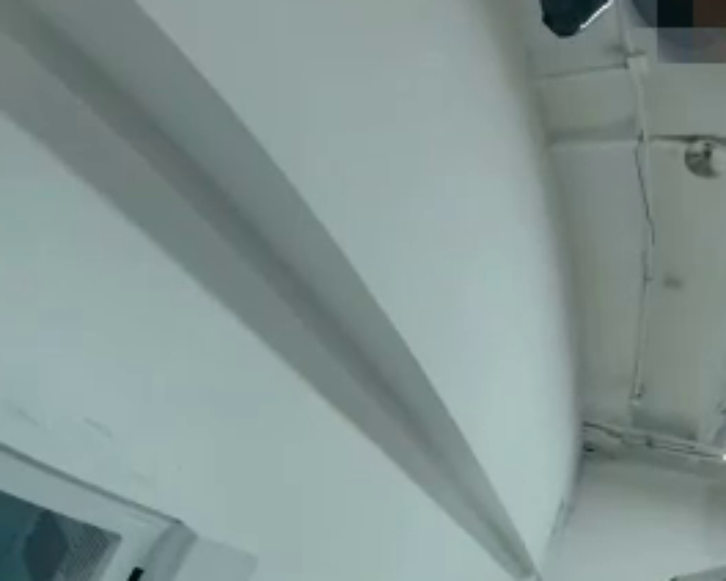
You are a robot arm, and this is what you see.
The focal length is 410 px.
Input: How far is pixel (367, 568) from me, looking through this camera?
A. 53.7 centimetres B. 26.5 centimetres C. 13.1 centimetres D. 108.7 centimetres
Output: D.
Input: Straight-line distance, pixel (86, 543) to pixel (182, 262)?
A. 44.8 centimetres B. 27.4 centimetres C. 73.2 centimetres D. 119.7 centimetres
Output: A.
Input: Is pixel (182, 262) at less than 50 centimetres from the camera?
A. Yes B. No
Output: B.
